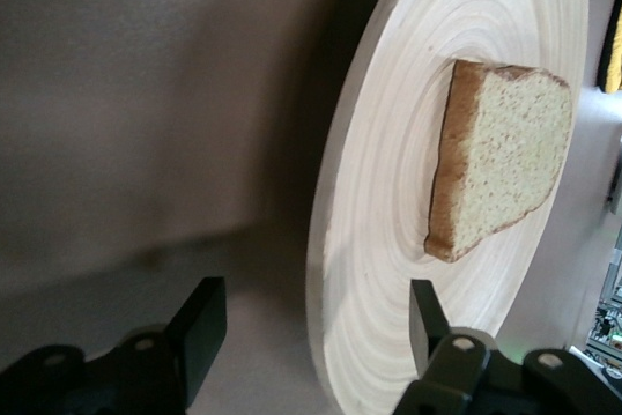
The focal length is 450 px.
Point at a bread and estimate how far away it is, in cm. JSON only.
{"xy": [509, 115], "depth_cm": 27.6}
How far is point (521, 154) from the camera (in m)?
0.305
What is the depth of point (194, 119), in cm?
13.9
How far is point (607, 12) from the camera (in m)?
0.587
